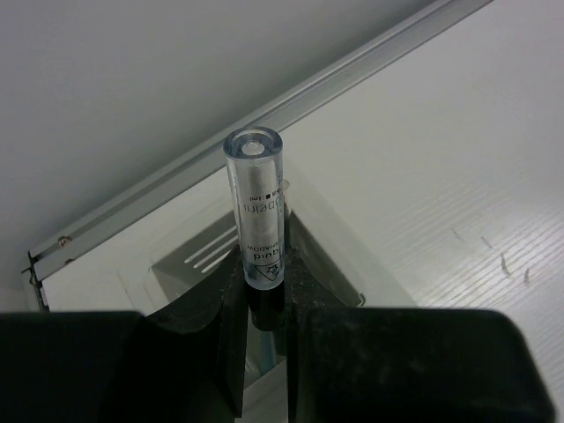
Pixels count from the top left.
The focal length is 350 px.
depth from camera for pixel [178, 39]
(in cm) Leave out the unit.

29.4

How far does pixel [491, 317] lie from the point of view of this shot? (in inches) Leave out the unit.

1.4

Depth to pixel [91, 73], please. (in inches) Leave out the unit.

11.0

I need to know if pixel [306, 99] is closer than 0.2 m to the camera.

No

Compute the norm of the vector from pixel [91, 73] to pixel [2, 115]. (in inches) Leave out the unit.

2.9

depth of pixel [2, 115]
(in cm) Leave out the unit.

26.9

